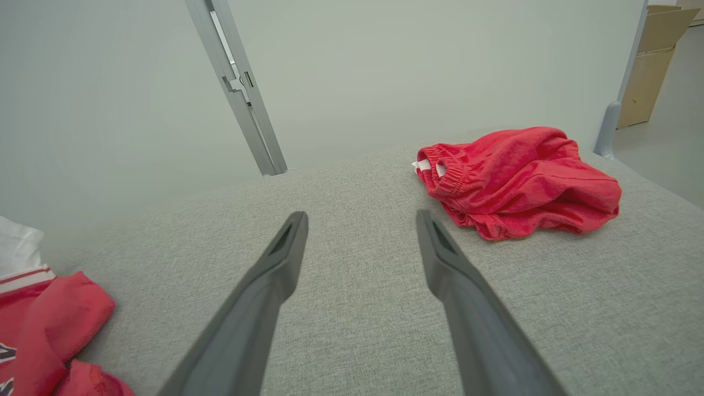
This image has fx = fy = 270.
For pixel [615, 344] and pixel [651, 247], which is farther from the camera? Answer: pixel [651, 247]
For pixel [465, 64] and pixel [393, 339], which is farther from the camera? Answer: pixel [465, 64]
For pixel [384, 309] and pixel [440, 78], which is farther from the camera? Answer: pixel [440, 78]
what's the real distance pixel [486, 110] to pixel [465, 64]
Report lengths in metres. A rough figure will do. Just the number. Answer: 0.14
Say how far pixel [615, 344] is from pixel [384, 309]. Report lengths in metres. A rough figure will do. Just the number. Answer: 0.15
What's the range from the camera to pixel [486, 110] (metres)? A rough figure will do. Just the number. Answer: 0.72
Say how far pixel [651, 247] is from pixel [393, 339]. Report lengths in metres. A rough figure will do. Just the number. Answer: 0.22
